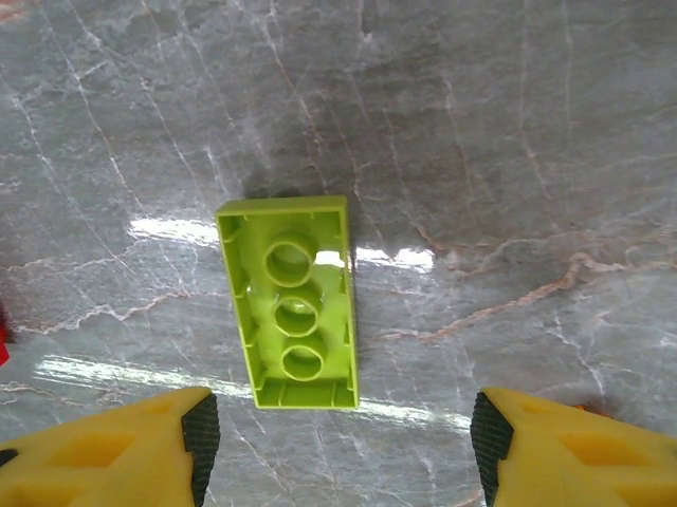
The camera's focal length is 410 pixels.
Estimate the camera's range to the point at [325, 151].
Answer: Approx. 10.5 cm
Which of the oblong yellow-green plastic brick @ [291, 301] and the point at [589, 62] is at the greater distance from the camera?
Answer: The oblong yellow-green plastic brick @ [291, 301]
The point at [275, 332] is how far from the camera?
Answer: Approx. 12.0 cm
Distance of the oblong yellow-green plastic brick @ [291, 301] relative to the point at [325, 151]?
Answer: Approx. 4.2 cm
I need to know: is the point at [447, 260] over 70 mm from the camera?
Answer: Yes
